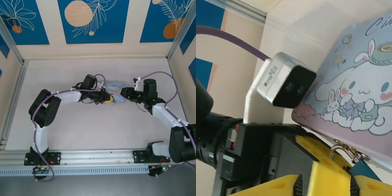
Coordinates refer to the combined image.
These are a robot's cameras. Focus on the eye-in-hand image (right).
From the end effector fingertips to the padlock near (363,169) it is 76 millimeters.
